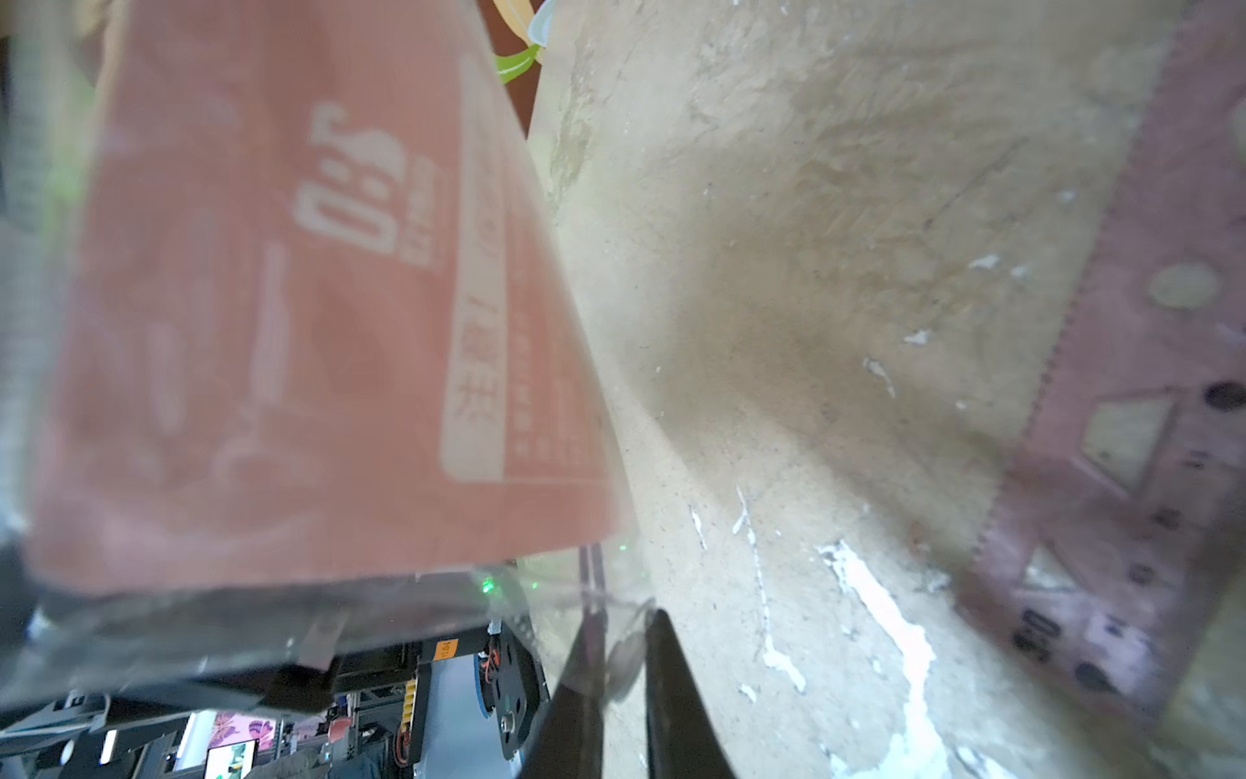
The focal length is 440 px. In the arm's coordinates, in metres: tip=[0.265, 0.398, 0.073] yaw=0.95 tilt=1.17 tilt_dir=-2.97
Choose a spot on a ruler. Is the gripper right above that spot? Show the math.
Ruler: pixel (1113, 537)
Spot straight below the gripper: (817, 605)
Gap right in the picture ~ 0.064 m
Gap up in the picture ~ 0.022 m
Picture right, in the arm's axes = (cos(yaw), sin(yaw)) = (cos(0.95), sin(0.95)) = (0.582, 0.813)
Picture up, in the arm's axes = (-sin(yaw), cos(yaw)) = (-0.813, 0.582)
Move = gap right * picture right + gap up * picture up = 0.064 * (0.582, 0.813) + 0.022 * (-0.813, 0.582) = (0.019, 0.065) m
Goal = tip + move = (0.265, 0.398) + (0.019, 0.065) = (0.284, 0.463) m
Distance to move = sqrt(0.019**2 + 0.065**2) = 0.068 m
Lined up (within 0.02 m)? 0.068 >= 0.02, so no
